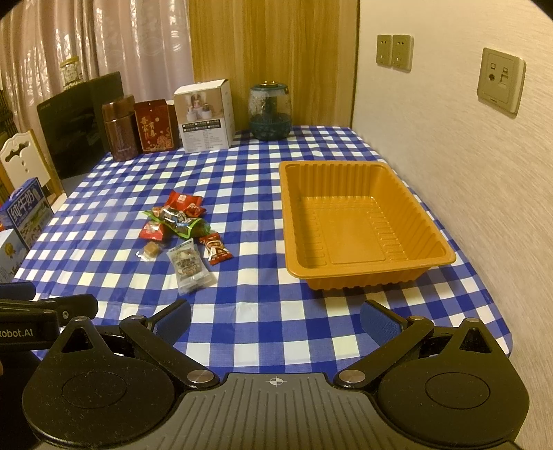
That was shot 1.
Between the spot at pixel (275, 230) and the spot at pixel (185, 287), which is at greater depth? The spot at pixel (275, 230).
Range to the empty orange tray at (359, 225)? 42.2cm.
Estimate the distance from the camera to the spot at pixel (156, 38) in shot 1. 110.9cm.
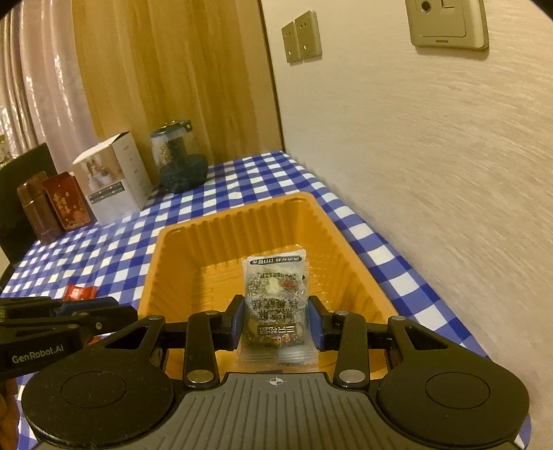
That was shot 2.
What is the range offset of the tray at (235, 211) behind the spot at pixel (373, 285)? 14.2cm.
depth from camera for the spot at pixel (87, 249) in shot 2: 47.5cm.
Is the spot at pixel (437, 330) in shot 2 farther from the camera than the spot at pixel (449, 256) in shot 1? No.
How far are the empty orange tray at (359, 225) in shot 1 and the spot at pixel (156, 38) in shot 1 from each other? 164.0cm.
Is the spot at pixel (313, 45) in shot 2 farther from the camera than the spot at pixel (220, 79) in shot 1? No.
